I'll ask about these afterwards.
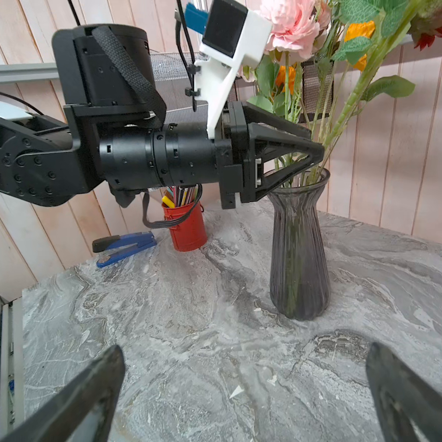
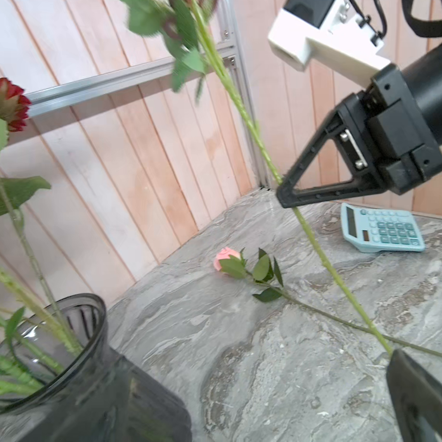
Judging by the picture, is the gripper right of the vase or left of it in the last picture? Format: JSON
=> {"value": "right"}
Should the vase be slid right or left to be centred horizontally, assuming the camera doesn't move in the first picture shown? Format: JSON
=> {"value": "left"}
